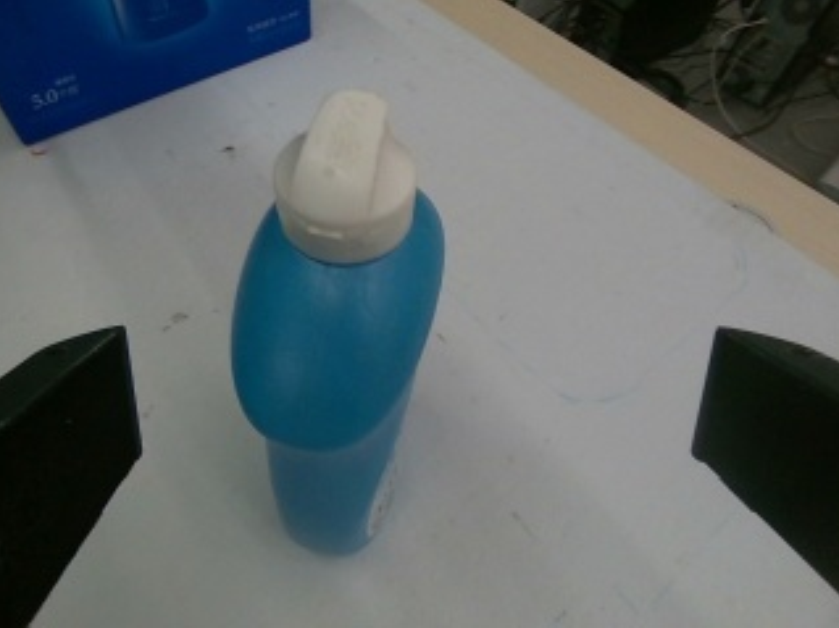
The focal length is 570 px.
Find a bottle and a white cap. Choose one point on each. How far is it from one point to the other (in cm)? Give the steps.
Bottle: pixel (337, 292), depth ≈ 12.9 cm
White cap: pixel (345, 174), depth ≈ 11.8 cm
Gap across the image ≈ 2.4 cm
Depth gap = 12.9 - 11.8 = 1.1 cm
Distance = √(gap across the image² + depth gap²) = √(2.4² + 1.1²) = 2.6 cm
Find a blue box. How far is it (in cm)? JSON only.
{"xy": [77, 56], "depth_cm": 38.0}
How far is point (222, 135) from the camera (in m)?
0.41
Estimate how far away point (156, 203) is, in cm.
37.6
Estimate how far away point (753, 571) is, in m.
0.26
